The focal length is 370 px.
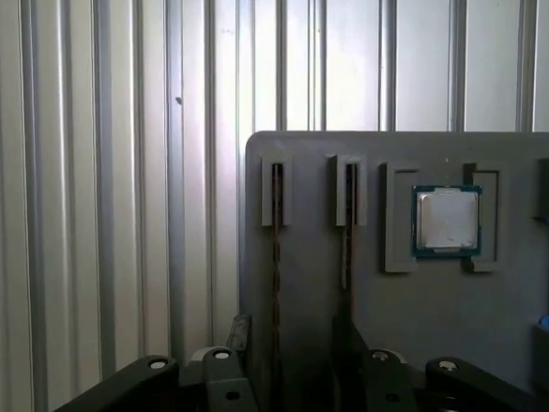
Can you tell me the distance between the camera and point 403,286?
0.204 metres

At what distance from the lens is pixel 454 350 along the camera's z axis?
0.206 m

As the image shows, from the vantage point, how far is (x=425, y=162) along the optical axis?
0.200 m

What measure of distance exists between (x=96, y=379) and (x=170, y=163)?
0.131 metres

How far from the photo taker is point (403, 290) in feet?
0.668

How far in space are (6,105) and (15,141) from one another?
0.020m

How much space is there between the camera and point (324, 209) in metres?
0.199

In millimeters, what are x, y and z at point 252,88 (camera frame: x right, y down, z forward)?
(-12, -65, 205)

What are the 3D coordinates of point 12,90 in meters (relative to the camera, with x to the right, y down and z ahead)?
(-0.145, -0.064, 0.200)

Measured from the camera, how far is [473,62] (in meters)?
0.208

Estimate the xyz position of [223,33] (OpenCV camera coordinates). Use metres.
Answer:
(-0.028, -0.095, 0.204)

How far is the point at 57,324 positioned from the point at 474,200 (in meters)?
0.237

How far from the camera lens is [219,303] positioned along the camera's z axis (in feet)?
0.681

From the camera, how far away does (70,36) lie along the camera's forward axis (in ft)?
0.659

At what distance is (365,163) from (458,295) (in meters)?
0.094

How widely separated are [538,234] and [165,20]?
0.236 m

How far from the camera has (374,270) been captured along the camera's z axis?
20.2 cm

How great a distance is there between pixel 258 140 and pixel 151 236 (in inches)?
3.14
